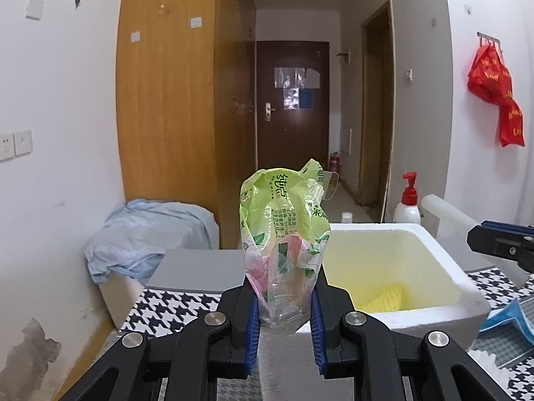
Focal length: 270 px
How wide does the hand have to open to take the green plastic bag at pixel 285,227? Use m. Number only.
0.033

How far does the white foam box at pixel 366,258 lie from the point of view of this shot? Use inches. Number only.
12.2

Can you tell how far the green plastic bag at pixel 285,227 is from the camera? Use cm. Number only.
11.0

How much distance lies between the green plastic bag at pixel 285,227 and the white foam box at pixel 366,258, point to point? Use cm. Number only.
23.0

